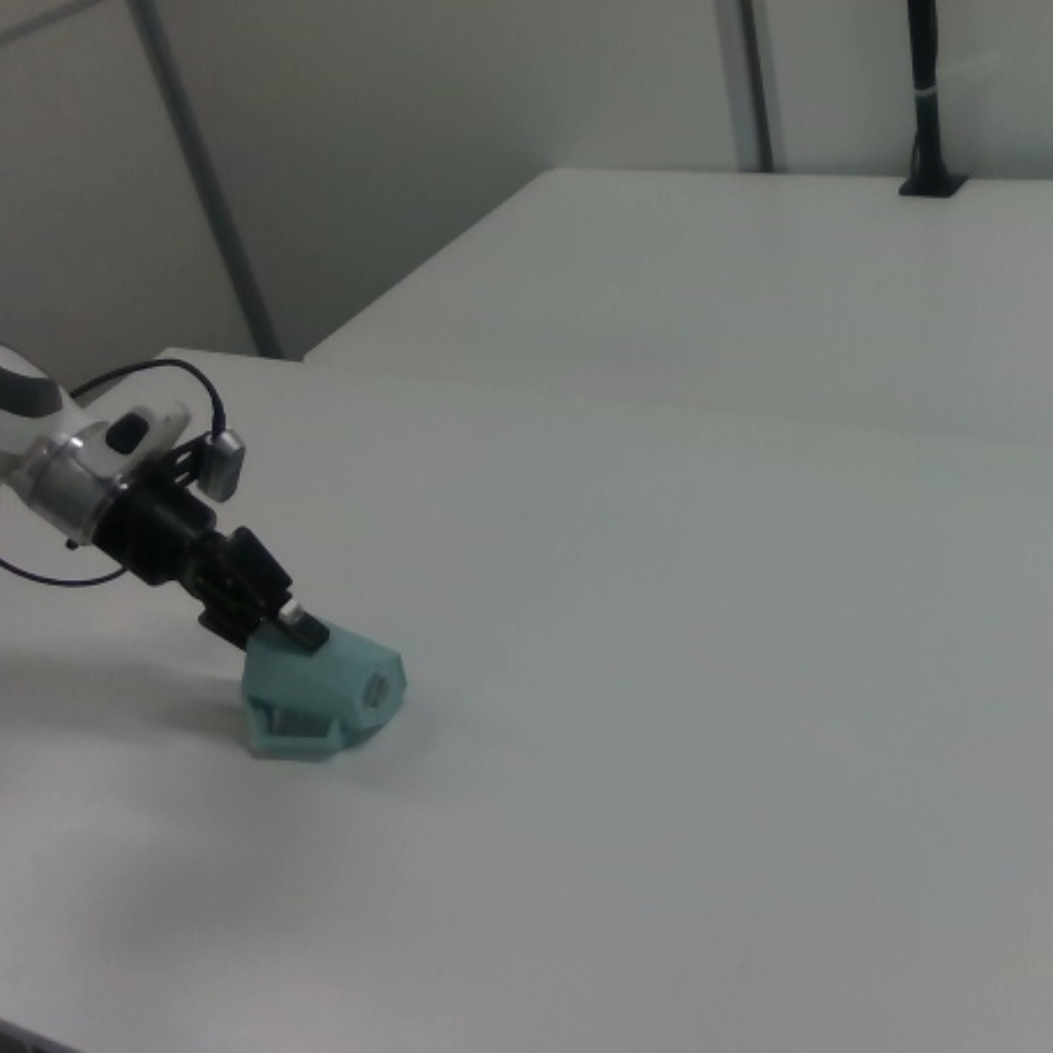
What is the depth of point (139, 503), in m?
1.059
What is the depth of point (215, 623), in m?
1.126
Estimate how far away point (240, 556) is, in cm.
104.8
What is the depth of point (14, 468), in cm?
100.1
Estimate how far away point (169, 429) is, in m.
1.075
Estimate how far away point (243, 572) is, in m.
1.046
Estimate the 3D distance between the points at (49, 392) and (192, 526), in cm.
13.9
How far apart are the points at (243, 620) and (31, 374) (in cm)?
24.0
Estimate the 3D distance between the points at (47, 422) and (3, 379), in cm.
4.7
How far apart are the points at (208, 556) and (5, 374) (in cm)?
19.0
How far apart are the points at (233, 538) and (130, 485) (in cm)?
9.8
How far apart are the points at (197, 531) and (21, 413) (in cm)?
15.0
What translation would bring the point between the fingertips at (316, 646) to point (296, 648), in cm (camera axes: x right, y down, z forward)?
-1.8, 0.2, 0.5
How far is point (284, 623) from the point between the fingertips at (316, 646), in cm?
3.4
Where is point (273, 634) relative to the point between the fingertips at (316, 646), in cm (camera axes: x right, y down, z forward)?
-3.5, -0.9, 0.3
